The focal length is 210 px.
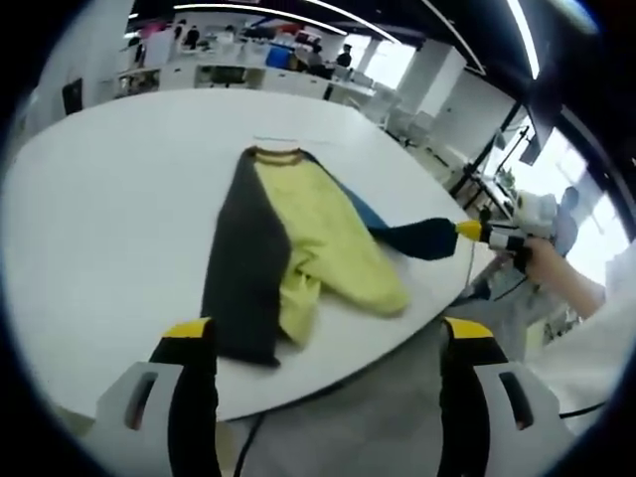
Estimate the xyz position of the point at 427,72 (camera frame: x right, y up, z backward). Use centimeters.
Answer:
(205.7, 326.8, -297.3)

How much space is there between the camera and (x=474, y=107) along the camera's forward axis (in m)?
3.249

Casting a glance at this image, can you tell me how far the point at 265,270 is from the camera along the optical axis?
0.250 metres

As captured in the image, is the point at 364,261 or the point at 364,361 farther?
the point at 364,261

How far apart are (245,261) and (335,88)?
4113 millimetres

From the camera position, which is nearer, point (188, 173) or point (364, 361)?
point (364, 361)

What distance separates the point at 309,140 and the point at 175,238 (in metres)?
0.496

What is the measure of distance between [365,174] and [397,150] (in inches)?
16.69

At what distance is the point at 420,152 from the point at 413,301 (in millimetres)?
4712

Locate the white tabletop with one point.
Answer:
(109, 229)

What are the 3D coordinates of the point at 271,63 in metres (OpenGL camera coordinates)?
(-0.626, 1.938, -1.767)

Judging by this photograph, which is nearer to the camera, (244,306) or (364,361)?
(244,306)

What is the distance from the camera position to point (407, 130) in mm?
3186

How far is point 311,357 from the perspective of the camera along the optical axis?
0.225 metres

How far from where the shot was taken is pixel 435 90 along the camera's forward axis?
3.126 m

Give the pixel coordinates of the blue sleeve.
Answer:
(422, 237)

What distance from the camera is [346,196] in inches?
16.98

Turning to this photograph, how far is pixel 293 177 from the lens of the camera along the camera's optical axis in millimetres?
437

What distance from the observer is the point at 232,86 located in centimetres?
232.2
